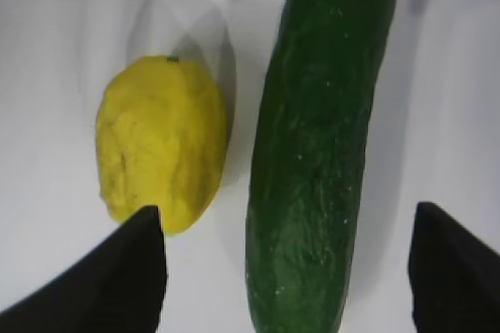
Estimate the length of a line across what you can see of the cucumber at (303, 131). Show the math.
Actual size ≈ 3.7 cm
Edges: (258, 124), (365, 142)
Apparent size = √((365 - 258)² + (142 - 124)²) = 109 px
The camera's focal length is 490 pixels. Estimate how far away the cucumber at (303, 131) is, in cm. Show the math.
Depth = focal length × actual size / apparent size = 490 × 3.7 / 109 = 16.6 cm
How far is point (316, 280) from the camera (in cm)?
17.0
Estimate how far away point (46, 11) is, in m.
0.20
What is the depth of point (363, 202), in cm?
20.7
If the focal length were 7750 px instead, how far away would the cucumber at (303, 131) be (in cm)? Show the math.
Depth = focal length × actual size / apparent size = 7750 × 3.7 / 109 = 263.1 cm
